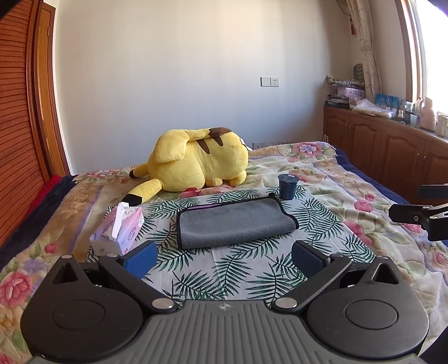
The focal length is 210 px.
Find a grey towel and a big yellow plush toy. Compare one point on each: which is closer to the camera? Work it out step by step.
Grey towel: pixel (231, 223), depth ≈ 52.4 cm
Big yellow plush toy: pixel (184, 160), depth ≈ 71.8 cm
Compare the depths: 52.4 < 71.8
Answer: grey towel
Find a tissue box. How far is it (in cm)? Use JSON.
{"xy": [103, 243], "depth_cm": 40.4}
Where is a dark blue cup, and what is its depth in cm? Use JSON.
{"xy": [287, 181], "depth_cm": 61.7}
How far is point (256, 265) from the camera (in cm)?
40.8
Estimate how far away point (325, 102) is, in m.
1.731
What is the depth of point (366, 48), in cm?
116.7
